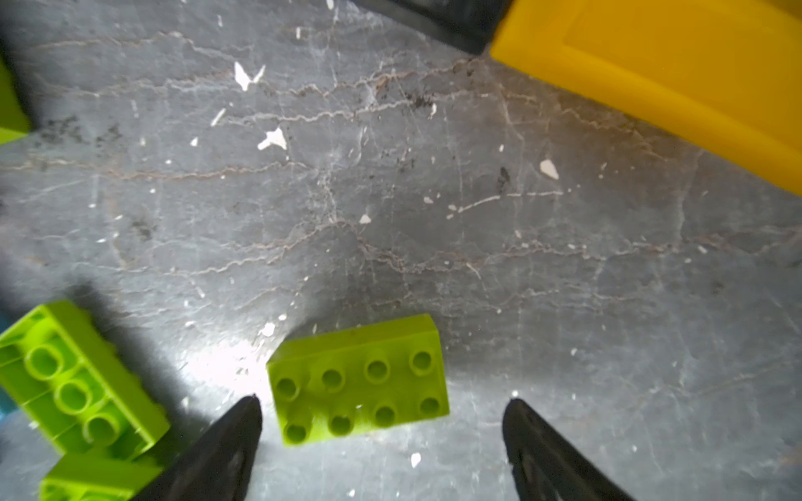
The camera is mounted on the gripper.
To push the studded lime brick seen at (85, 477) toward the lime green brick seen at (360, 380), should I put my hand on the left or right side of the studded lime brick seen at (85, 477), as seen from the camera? left
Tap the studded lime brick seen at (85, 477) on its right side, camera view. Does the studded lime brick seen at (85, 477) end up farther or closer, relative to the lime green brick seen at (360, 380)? farther
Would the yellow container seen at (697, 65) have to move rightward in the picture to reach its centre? no
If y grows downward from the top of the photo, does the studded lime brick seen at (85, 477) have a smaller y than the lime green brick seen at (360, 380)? no
